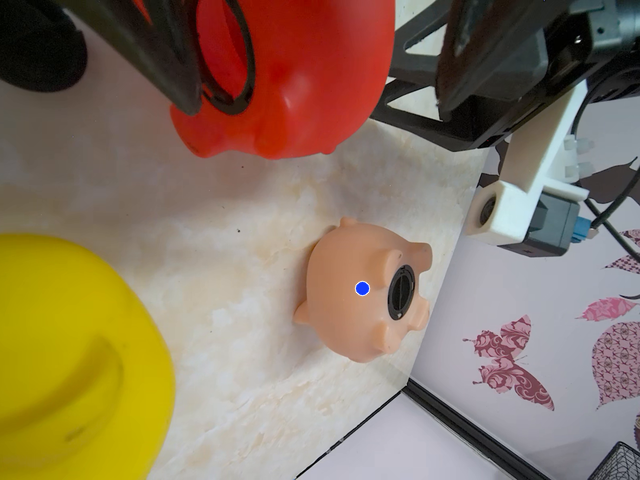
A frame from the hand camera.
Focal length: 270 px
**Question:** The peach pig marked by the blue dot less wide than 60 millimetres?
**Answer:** no

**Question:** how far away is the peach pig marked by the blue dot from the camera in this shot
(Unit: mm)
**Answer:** 205

